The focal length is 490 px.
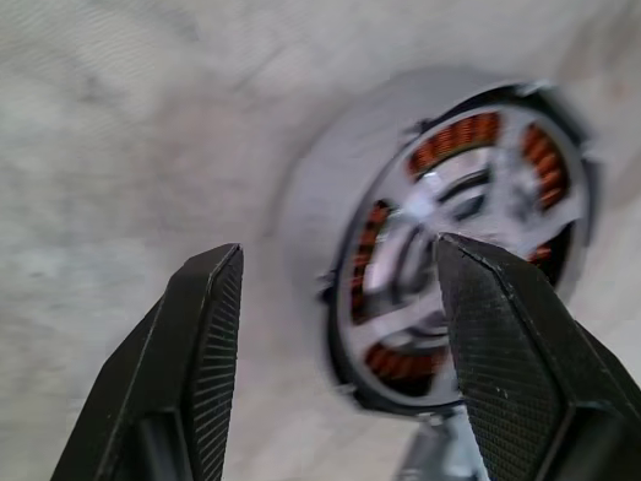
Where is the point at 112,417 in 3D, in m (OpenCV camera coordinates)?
(-0.026, 0.022, 0.059)

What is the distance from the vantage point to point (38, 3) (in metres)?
0.081

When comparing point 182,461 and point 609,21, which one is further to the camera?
point 609,21

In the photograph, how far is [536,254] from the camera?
0.459 feet

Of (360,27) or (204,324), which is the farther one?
(360,27)

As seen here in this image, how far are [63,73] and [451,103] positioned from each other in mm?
83

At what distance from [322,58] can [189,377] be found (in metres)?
0.081

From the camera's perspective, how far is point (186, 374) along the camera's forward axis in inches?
2.51

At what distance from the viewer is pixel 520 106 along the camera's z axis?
12.1 cm

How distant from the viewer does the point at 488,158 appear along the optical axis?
12.4 centimetres

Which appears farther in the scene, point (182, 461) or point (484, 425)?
point (484, 425)

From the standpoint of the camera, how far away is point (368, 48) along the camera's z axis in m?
0.118

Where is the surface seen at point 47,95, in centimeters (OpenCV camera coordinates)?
(-5.2, -2.8, 8.8)

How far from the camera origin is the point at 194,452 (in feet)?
0.212

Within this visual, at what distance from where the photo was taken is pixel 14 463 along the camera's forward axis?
0.115 meters

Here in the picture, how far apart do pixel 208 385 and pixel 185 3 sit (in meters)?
0.074

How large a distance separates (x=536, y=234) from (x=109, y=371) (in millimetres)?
116

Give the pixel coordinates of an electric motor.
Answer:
(321,222)
